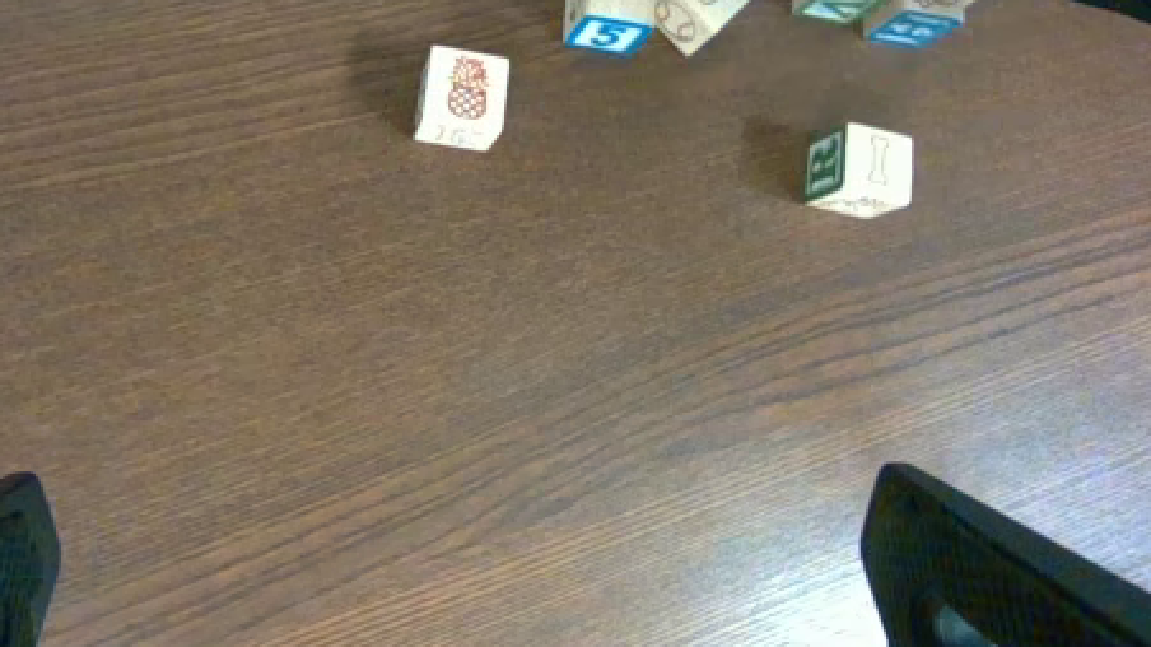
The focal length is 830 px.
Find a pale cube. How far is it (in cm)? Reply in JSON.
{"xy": [861, 156], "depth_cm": 33.7}
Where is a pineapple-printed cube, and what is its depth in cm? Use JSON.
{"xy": [467, 77], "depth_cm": 31.2}
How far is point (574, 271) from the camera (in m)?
0.337
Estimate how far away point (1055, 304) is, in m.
0.374
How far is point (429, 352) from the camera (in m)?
0.320
